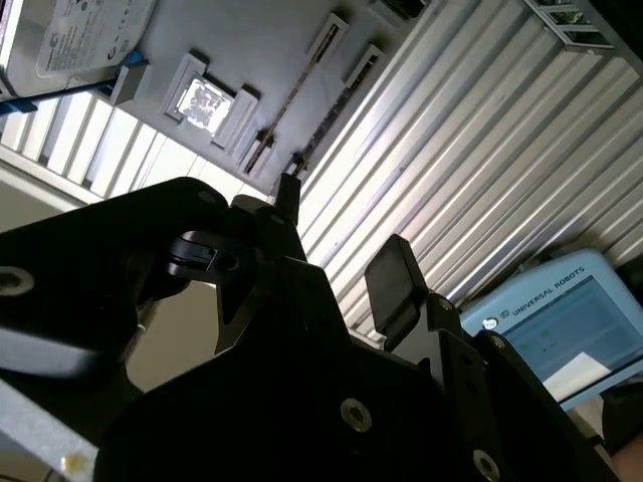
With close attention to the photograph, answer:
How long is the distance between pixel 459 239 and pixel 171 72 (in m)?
0.310

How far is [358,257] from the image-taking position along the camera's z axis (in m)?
0.416

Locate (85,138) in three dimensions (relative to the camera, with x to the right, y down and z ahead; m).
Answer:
(-0.208, -0.091, 0.350)

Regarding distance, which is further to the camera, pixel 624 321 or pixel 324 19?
pixel 624 321

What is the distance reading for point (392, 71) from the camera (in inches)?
12.91

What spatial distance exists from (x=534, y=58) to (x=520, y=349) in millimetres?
297

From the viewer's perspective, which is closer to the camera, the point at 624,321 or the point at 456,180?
the point at 456,180

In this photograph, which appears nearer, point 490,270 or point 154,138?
point 154,138

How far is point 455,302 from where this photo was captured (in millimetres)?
446

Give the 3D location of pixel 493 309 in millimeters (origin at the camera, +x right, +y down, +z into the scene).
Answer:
(178, 71, 406)

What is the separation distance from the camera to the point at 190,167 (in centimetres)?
36.4

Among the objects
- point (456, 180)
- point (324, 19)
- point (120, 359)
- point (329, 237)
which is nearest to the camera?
point (120, 359)

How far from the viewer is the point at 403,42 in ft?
1.028

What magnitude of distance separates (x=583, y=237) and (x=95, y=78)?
1.519 ft

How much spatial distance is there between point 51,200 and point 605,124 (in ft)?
1.698

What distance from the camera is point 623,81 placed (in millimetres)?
334

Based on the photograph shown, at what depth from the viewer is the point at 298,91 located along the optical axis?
0.328 meters

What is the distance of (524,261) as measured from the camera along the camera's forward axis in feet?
1.389

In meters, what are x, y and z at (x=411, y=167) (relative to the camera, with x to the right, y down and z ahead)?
(0.085, -0.068, 0.369)

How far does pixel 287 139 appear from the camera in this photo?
348mm

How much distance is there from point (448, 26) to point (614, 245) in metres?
0.291

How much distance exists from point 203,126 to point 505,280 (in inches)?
13.69

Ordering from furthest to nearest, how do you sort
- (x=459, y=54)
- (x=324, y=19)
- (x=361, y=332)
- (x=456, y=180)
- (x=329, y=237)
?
(x=361, y=332) > (x=329, y=237) > (x=456, y=180) > (x=459, y=54) > (x=324, y=19)
